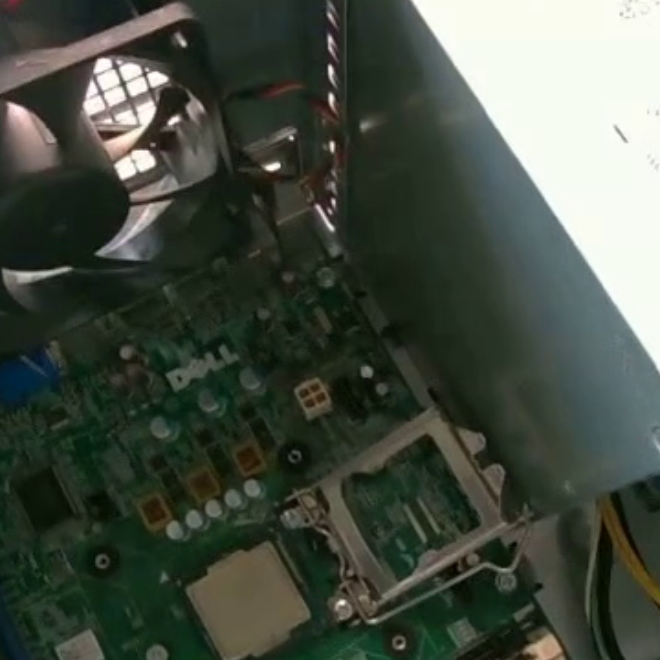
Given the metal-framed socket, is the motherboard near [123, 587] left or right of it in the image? left
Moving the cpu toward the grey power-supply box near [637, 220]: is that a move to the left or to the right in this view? right
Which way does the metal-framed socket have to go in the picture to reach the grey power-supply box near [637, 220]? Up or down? up
